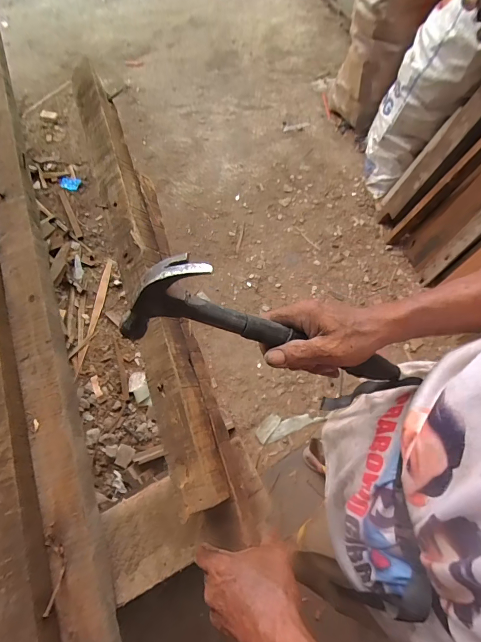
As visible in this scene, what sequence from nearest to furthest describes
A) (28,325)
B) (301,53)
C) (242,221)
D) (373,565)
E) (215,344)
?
(373,565), (28,325), (215,344), (242,221), (301,53)

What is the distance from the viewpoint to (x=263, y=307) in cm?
147.3

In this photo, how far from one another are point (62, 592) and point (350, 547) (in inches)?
12.88

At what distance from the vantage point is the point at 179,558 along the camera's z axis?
430 millimetres

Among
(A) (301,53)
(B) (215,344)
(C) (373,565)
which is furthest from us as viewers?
(A) (301,53)

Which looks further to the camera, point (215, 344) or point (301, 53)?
point (301, 53)

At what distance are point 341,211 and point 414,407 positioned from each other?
54.47 inches

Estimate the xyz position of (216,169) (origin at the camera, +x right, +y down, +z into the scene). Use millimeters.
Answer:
(-118, -748, 1721)

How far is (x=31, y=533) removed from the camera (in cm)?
38.8

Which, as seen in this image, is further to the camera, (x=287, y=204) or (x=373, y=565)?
(x=287, y=204)

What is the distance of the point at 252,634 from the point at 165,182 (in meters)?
1.709

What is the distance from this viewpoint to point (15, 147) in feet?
2.030

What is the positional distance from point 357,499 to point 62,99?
2.225 metres

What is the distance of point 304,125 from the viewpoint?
5.793ft

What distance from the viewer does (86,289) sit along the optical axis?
1506 millimetres

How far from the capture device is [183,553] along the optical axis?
0.431 metres

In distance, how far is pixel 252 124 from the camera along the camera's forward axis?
1.810 m

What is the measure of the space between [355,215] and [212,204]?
0.660 meters

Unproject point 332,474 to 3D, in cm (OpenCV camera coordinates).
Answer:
(13.5, 22.5, 51.3)

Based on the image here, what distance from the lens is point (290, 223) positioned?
5.200 feet

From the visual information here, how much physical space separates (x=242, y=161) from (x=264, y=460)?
1384mm

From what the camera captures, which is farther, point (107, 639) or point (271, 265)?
point (271, 265)

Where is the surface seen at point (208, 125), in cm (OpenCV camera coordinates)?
(-16.6, -100.8, 180.5)
